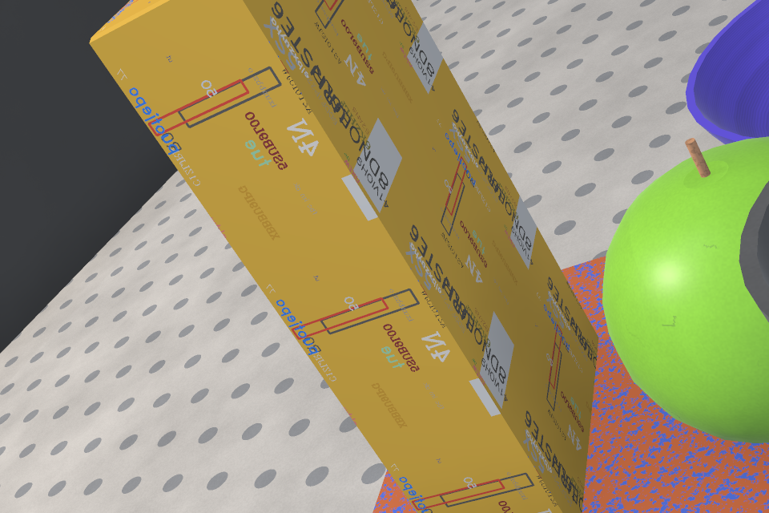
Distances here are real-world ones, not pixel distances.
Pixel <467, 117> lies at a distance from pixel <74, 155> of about 19in.
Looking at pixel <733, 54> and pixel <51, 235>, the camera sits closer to pixel <733, 54>.
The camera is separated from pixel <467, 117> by 13in.
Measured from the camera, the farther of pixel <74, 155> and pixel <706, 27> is pixel <74, 155>.
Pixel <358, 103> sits 11in from the camera.
